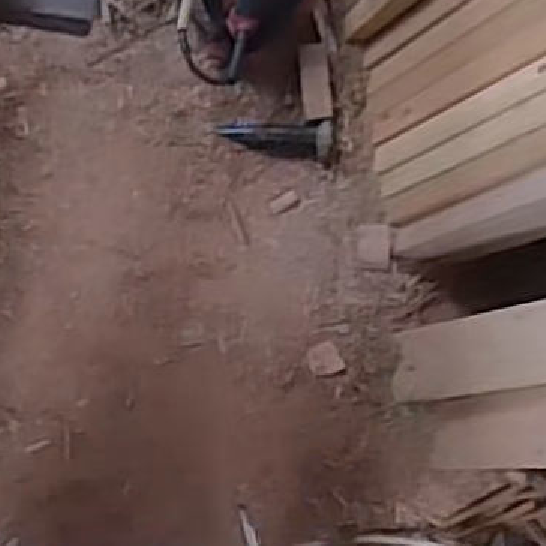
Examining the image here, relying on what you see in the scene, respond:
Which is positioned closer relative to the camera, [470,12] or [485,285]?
[470,12]

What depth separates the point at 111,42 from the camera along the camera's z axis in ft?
4.226

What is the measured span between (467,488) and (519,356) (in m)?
0.245

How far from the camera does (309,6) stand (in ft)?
4.347

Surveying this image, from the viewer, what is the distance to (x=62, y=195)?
4.064 ft

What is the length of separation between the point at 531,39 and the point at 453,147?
14.9cm

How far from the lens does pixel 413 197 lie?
122.0cm

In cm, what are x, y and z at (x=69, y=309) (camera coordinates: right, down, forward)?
(-26.5, 4.7, 120.2)

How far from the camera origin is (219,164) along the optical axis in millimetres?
1287

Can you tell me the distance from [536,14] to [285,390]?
503 mm

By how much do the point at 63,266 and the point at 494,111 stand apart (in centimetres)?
54.8

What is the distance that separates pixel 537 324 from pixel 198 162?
493 mm

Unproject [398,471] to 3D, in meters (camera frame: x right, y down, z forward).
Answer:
(0.159, 0.254, 1.197)

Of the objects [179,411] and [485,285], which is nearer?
[179,411]

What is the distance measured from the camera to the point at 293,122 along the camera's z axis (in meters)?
1.308

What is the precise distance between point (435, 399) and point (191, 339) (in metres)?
0.317

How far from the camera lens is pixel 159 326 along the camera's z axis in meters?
1.224

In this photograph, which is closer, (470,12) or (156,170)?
(470,12)

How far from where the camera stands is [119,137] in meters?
1.267

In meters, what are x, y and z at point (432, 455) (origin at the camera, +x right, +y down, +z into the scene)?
(0.199, 0.230, 1.187)

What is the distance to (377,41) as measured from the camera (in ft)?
4.215
